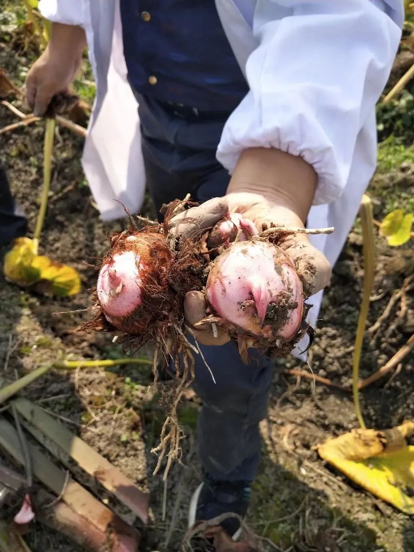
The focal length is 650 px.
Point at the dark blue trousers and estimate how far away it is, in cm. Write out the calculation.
Position in the image: (225, 363)
Endpoints: (178, 145), (244, 479)
Span in the image = sqrt((244 - 178)^2 + (479 - 145)^2) = 340 px
Actual span: about 68.3 cm
Distance from the camera = focal length * actual span / span in the image = 650 * 68.3 / 340 = 130.6 cm
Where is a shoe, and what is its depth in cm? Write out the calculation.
Position in the image: (220, 503)
Endpoints: (190, 504), (249, 502)
Span in the image = sqrt((249 - 190)^2 + (504 - 502)^2) = 59 px
Actual span: about 12.7 cm
Distance from the camera = focal length * actual span / span in the image = 650 * 12.7 / 59 = 139.9 cm
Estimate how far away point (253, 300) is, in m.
0.877
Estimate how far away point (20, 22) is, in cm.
200.5
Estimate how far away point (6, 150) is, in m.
1.887
